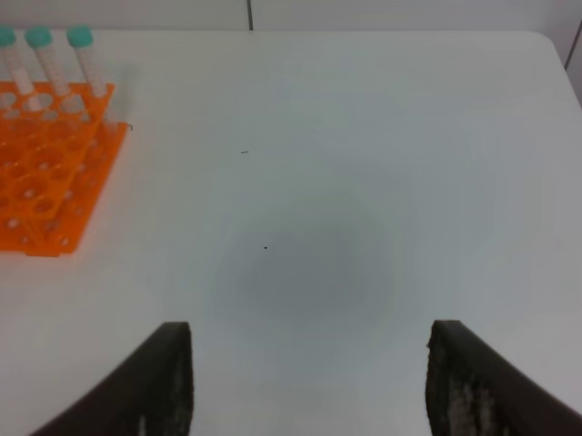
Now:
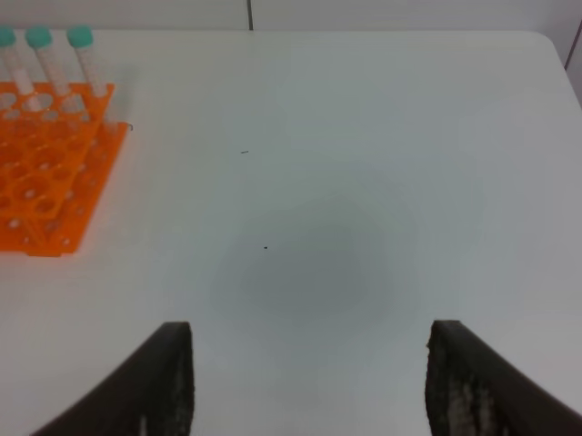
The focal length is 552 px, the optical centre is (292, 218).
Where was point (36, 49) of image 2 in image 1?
[36, 49]
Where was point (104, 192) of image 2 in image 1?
[103, 192]
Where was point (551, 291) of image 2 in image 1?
[551, 291]
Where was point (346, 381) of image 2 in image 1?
[346, 382]
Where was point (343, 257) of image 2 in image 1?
[342, 257]
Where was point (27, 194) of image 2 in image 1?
[26, 194]
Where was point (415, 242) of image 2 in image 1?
[415, 242]
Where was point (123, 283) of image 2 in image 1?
[122, 283]
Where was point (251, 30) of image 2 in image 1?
[251, 30]
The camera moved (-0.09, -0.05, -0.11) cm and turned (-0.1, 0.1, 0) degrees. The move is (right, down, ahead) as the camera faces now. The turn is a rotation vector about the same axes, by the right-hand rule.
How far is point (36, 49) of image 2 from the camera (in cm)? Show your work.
In image 1: (36, 49)
Lens distortion: small
Corrected for the turn = (36, 49) rotated by (0.1, -0.1, 0) degrees = (35, 48)
Shift in x = 35 - 36 = -1 px, too small to triangulate
Depth by eye ≈ 47.6 cm
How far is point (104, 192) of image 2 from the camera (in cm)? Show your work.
In image 1: (103, 192)
Lens distortion: small
Corrected for the turn = (103, 192) rotated by (0.1, -0.1, 0) degrees = (102, 191)
Shift in x = 102 - 104 = -2 px, too small to triangulate
Depth by eye ≈ 50.4 cm
